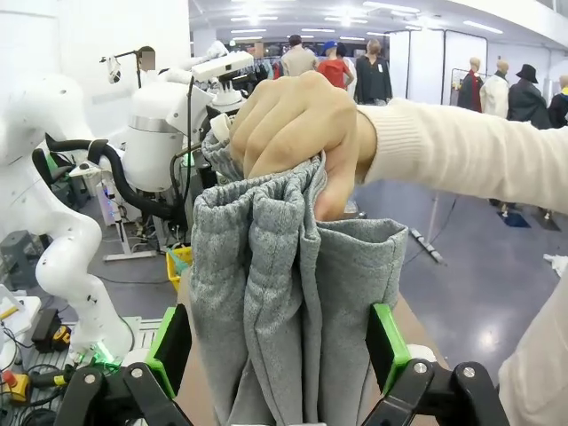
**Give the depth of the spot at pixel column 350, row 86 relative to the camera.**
3.95 m

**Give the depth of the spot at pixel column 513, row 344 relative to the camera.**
1.50 m

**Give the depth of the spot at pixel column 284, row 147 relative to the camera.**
0.17 m

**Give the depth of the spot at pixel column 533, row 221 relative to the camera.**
2.67 m

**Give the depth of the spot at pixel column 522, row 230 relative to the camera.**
2.55 m

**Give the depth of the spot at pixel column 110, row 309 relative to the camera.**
0.76 m

